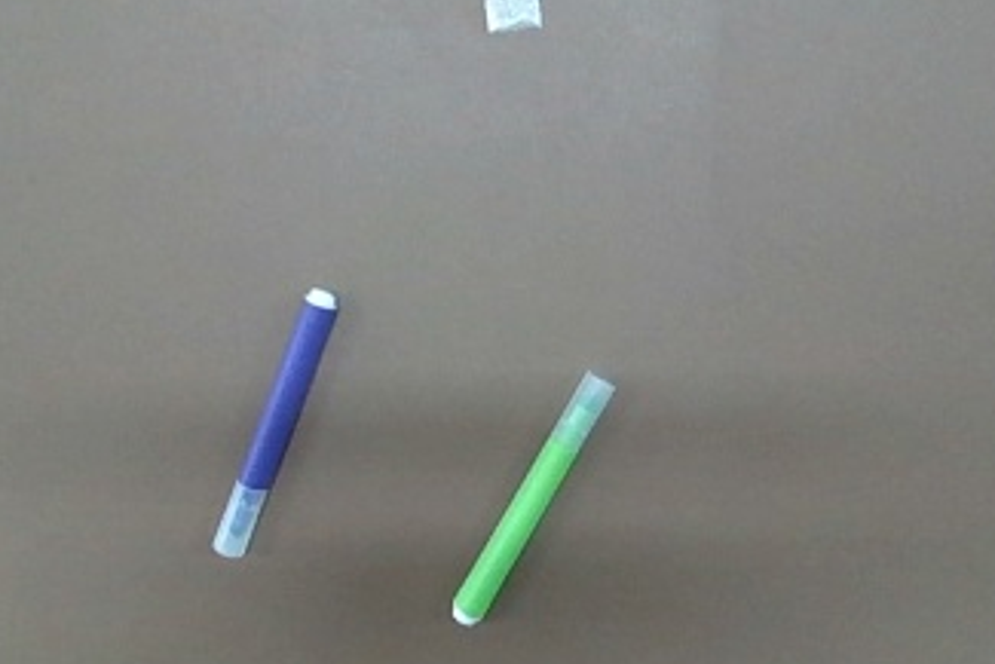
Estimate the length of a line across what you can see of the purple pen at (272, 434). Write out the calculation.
True span: about 13.3 cm
Edges: (228, 554), (327, 291)
Apparent span = sqrt((327 - 228)^2 + (554 - 291)^2) = 281 px
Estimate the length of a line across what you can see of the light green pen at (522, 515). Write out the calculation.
True span: about 13.2 cm
Edges: (459, 623), (602, 381)
Apparent span = sqrt((602 - 459)^2 + (623 - 381)^2) = 281 px
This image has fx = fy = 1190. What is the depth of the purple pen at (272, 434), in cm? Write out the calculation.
Distance = focal length * true span / apparent span = 1190 * 13.3 / 281 = 56.3 cm
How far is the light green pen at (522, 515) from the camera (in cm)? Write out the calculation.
Distance = focal length * true span / apparent span = 1190 * 13.2 / 281 = 55.9 cm
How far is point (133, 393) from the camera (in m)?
0.552
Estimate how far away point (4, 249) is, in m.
0.547
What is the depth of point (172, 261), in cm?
54.4
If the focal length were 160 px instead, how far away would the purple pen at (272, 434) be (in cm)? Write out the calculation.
Distance = focal length * true span / apparent span = 160 * 13.3 / 281 = 7.6 cm
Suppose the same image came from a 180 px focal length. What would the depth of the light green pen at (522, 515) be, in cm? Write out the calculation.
Distance = focal length * true span / apparent span = 180 * 13.2 / 281 = 8.5 cm
